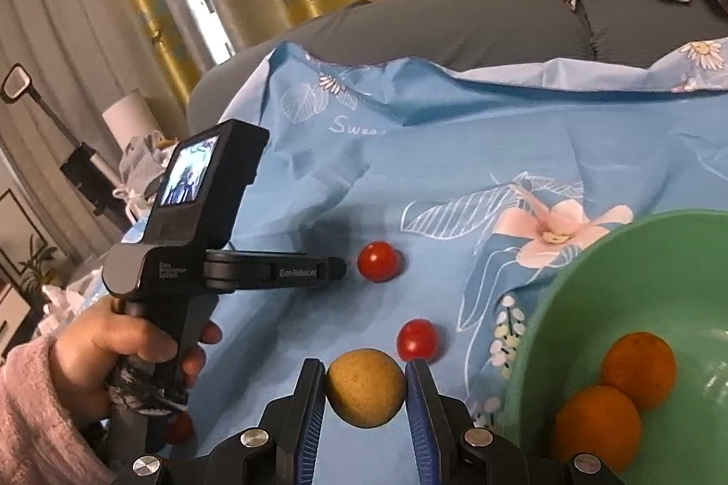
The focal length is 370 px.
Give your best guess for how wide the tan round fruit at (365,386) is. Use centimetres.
2.6 centimetres
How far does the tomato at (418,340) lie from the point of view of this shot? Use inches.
8.3 inches
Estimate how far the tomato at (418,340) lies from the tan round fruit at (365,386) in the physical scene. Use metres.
0.110 metres
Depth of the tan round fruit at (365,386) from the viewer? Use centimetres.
10.7 centimetres
